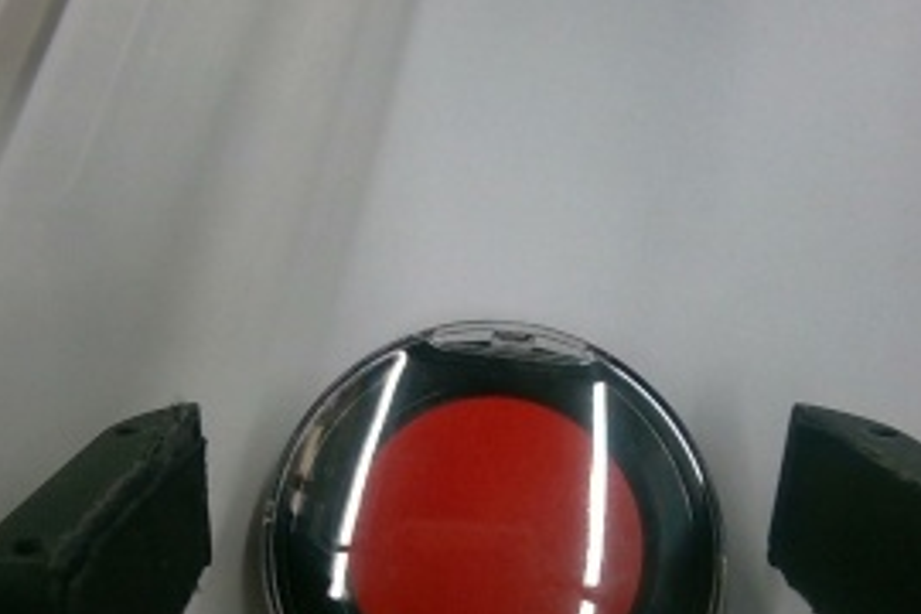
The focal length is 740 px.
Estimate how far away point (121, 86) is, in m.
0.13
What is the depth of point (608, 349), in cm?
11.8
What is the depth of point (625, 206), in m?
0.12
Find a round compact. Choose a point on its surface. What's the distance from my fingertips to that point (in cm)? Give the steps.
Where the fingertips would meet: pixel (489, 448), depth ≈ 11.4 cm
Round compact: pixel (489, 554), depth ≈ 10.1 cm
Ahead = object depth − fingertip depth = 10.1 − 11.4 = -1.3 cm
Right of the fingertips ≈ -0.1 cm
Down from the fingertips ≈ 1.4 cm
Total distance = √(ahead² + right² + down²) = √((-1.3)² + (-0.1)² + 1.4²) = 1.9 cm
